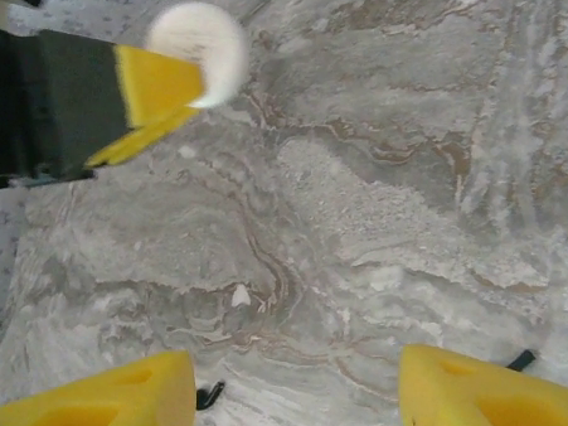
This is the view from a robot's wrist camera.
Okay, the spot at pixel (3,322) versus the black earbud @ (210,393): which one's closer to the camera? black earbud @ (210,393)
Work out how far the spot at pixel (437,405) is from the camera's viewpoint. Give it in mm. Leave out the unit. 73
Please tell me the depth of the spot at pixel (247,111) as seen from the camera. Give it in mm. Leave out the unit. 450
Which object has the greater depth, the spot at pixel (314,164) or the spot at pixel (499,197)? spot at pixel (314,164)
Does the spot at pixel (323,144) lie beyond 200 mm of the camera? yes
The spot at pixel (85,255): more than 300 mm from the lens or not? yes
